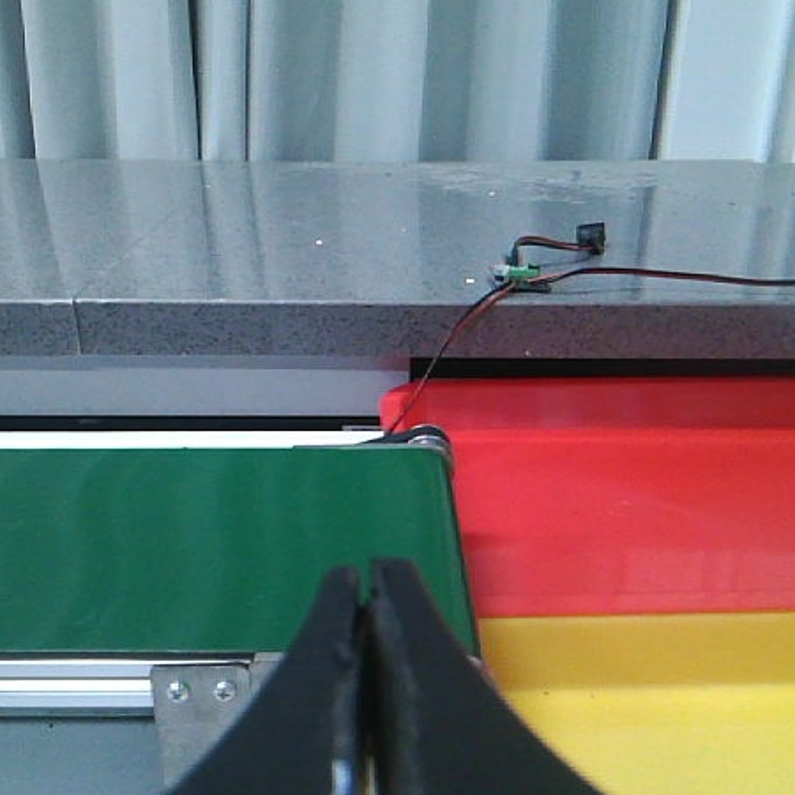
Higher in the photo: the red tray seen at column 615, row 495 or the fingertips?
the red tray seen at column 615, row 495
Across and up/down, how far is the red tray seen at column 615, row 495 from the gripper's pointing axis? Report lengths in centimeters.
14.5 cm to the right / 16.5 cm down
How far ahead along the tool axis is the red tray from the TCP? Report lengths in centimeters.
approx. 36.4 cm
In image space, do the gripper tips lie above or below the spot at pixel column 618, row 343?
below
